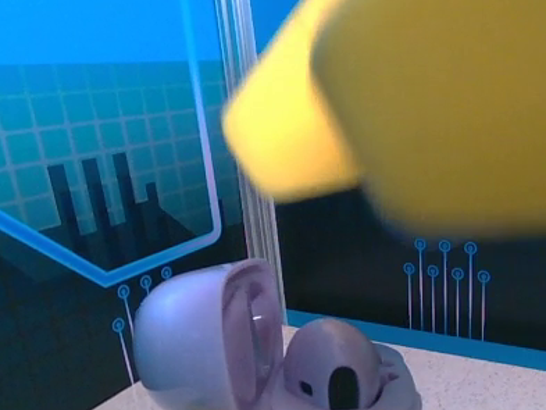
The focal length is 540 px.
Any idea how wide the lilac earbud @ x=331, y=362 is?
1.3 centimeters
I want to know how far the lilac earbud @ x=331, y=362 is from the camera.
6.4 centimeters
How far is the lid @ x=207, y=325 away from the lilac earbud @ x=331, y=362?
1.5 centimeters
